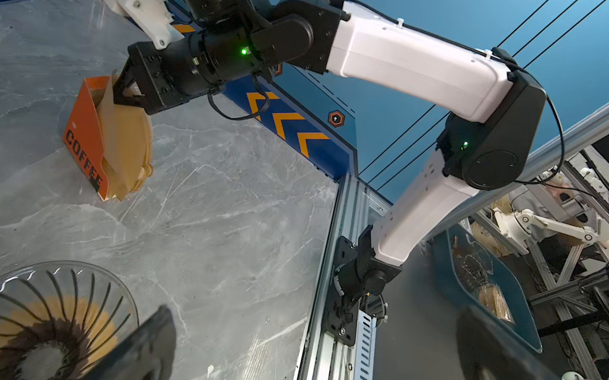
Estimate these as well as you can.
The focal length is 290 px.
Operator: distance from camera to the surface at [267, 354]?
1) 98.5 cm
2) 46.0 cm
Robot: 2
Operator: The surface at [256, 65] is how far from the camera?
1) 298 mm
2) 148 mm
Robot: 1
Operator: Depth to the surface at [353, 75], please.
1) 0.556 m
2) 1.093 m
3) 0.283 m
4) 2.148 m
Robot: 3
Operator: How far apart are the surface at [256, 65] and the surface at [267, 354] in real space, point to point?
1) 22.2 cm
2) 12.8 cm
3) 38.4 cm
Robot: 3
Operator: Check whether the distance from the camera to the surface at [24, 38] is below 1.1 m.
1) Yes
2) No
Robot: 1
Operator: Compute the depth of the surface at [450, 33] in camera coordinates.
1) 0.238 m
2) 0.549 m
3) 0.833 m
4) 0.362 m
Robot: 2
